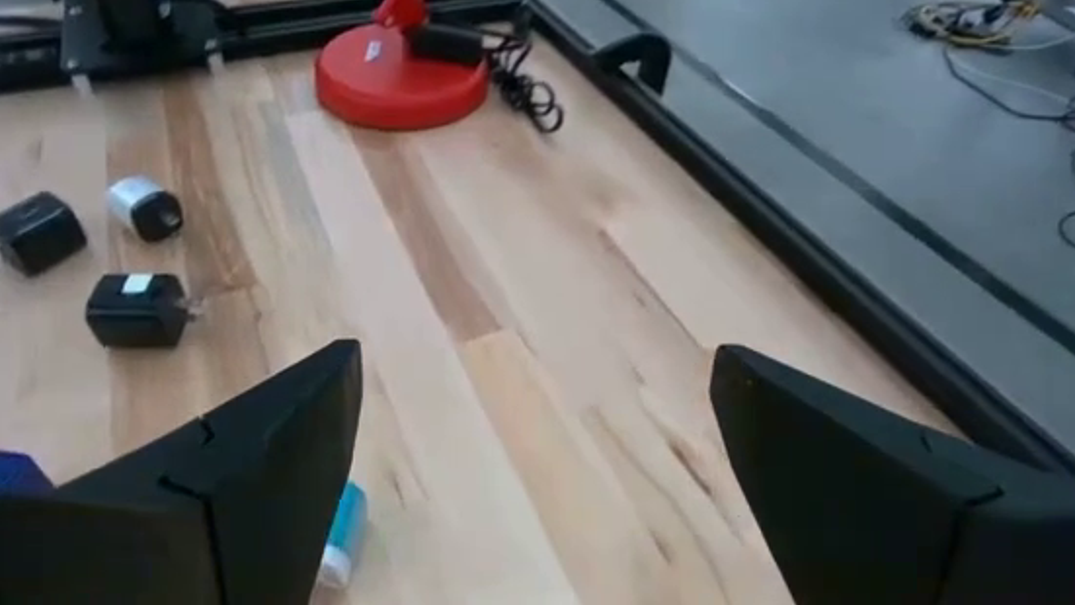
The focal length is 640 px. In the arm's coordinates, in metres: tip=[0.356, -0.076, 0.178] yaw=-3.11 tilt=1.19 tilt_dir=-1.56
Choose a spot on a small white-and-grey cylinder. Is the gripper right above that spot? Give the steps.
Small white-and-grey cylinder: pixel (145, 207)
Spot straight below the gripper: below the picture
Offset right in the picture: about -0.211 m
Offset up in the picture: about 0.238 m
Picture right, in the arm's axes = (cos(yaw), sin(yaw)) = (cos(-3.11), sin(-3.11)) = (-1.000, -0.032)
Picture up, in the arm's axes = (-sin(yaw), cos(yaw)) = (0.032, -1.000)
Move = offset right * picture right + offset up * picture up = -0.211 * (-1.000, -0.032) + 0.238 * (0.032, -1.000) = (0.219, -0.231) m
Goal = tip + move = (0.356, -0.076) + (0.219, -0.231) = (0.575, -0.307) m
Distance to move = sqrt(0.219^2 + (-0.231)^2) = 0.318 m
Lined up (within 0.02 m)? 0.318 >= 0.02, so no
